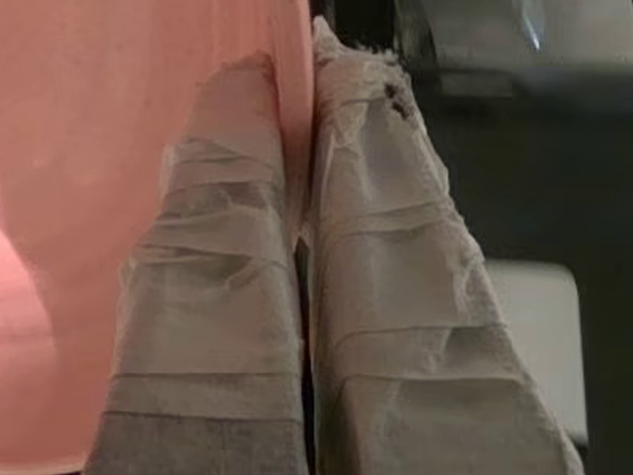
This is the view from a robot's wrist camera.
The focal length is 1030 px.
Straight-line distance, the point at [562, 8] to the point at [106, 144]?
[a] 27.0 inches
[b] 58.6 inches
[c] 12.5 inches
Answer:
c
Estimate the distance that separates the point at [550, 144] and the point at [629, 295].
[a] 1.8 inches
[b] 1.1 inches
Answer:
a
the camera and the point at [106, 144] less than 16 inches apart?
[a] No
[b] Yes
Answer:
b
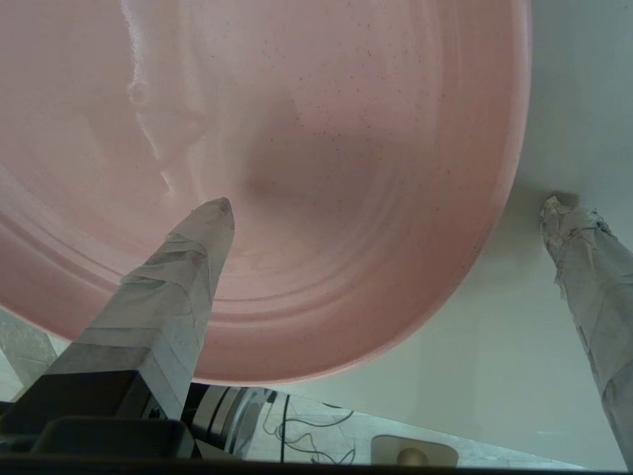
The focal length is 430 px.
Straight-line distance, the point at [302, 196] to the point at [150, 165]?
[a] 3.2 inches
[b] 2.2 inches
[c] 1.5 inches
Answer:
a
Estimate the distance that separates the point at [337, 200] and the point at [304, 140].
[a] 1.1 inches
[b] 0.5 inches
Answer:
a
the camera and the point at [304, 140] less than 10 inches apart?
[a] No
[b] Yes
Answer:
b
